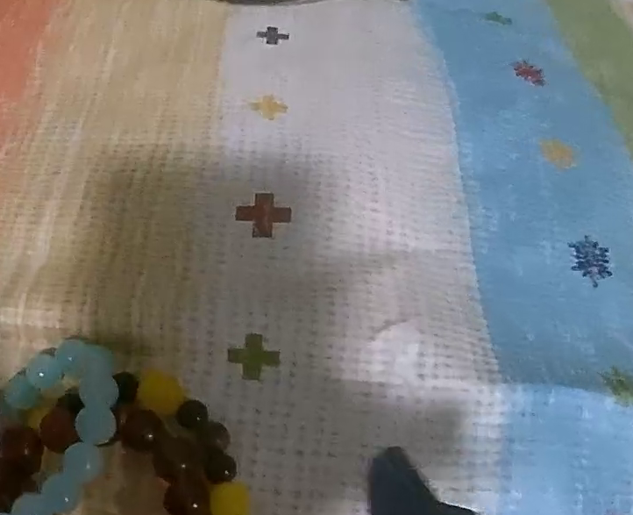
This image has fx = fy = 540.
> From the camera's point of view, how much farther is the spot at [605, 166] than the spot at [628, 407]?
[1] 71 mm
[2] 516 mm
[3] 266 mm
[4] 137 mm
[1]
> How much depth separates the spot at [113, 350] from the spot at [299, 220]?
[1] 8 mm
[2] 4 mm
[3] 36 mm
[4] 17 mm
[3]
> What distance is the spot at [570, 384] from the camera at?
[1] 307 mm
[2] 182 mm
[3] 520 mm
[2]
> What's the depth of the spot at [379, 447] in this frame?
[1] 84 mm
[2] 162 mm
[2]
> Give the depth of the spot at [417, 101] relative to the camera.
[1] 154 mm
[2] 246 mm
[2]
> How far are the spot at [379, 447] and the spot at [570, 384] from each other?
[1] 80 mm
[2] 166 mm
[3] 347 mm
[1]
